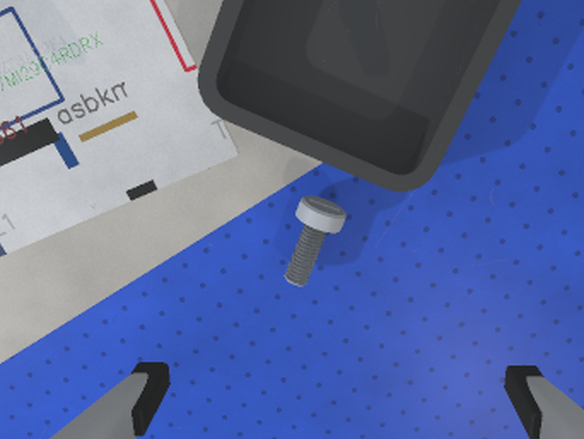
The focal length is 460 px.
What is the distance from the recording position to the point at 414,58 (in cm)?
16.4

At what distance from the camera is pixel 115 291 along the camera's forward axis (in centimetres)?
21.1

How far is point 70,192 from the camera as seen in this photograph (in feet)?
0.650

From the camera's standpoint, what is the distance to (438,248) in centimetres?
19.1

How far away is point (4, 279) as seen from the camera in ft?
0.705

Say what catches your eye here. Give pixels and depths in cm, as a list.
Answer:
- bolt (311, 238): 18.0 cm

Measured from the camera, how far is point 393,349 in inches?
8.19

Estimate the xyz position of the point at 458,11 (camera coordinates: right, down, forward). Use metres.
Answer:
(0.061, -0.076, 0.156)

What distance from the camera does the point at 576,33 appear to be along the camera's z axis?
0.517 feet

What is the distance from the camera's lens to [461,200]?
18.3 centimetres
